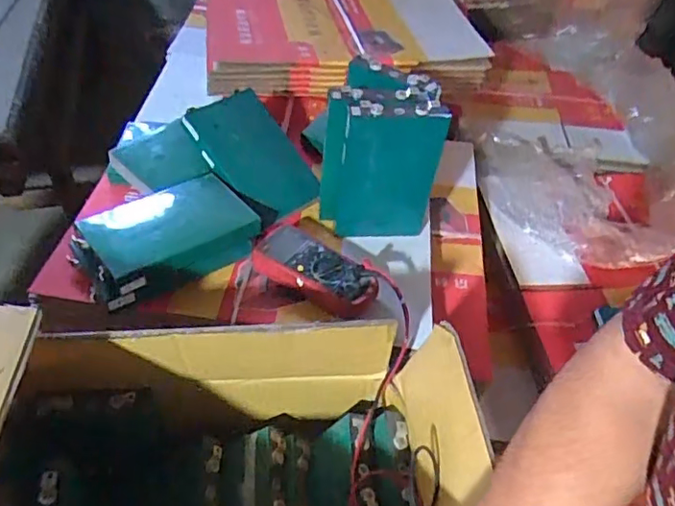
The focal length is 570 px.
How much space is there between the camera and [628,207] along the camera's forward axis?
1244 millimetres

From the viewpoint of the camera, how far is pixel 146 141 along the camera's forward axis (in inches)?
34.96

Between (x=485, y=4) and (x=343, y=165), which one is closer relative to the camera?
(x=343, y=165)

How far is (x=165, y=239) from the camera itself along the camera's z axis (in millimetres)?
731

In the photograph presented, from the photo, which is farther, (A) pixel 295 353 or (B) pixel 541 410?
(A) pixel 295 353

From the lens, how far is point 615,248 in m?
1.052

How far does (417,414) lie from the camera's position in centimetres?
63.0

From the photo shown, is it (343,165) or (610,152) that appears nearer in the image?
(343,165)

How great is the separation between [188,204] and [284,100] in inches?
16.93

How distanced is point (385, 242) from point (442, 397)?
34.9cm

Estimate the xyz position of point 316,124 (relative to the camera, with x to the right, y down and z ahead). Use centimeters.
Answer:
(-3.9, -23.0, 101.8)

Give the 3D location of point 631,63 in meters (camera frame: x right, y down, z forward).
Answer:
(0.785, -0.505, 1.566)

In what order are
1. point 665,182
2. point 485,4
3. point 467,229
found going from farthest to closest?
point 485,4
point 665,182
point 467,229

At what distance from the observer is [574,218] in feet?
3.407

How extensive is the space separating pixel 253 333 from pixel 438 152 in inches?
15.42

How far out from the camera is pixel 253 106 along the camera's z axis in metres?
0.931

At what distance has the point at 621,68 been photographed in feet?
5.095

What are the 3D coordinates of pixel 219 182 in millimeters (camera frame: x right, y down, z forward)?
(-177, -104, 840)

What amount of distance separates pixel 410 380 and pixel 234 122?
18.42 inches

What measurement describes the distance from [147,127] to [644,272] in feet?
2.993

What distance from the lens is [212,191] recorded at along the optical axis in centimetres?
82.3

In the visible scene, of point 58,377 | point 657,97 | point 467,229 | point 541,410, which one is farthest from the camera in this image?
point 657,97

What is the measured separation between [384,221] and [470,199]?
0.237 metres
